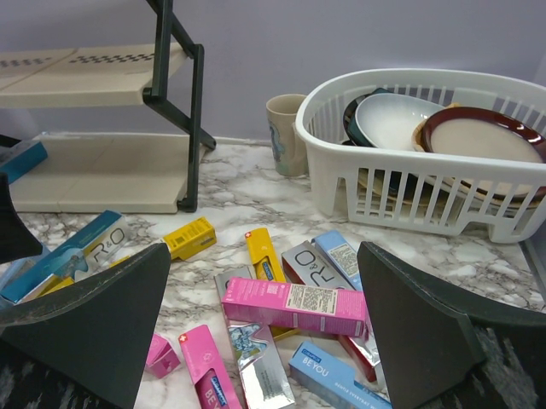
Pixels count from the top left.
Query: gripper has to go left to reach the teal-blue carton located at column 317, row 371? (yes/no)
Result: no
Query: What's the distance from the claw tips to the pink carton located at column 279, row 304 (millimeters)? Just the number.
Result: 240
Query: What's the distance from the claw tips to the silver carton located at column 264, row 379 (millimeters)? Just the number.
Result: 252
Query: Distance the end effector must still advance to draw even with the teal-blue carton located at column 317, row 371 (millimeters)? Just the number.
Result: 11
